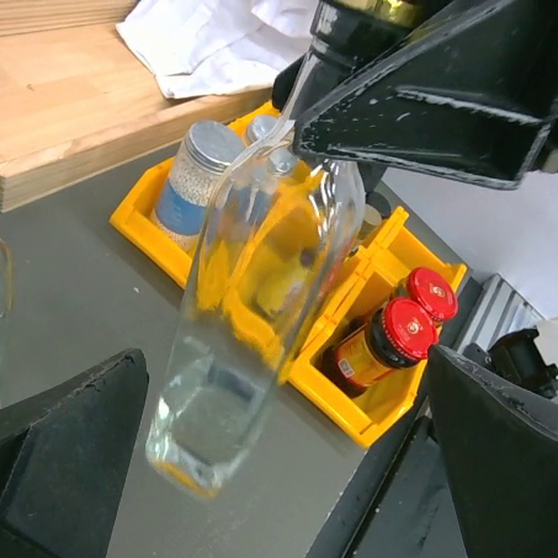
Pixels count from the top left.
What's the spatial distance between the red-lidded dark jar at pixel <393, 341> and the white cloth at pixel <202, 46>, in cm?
55.3 centimeters.
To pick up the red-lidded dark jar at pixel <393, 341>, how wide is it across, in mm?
54 millimeters.
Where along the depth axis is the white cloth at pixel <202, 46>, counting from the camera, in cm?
72.9 centimeters.
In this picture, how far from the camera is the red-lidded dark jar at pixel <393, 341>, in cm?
45.5 centimeters.
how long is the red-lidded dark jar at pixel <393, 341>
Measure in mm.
122 millimeters.
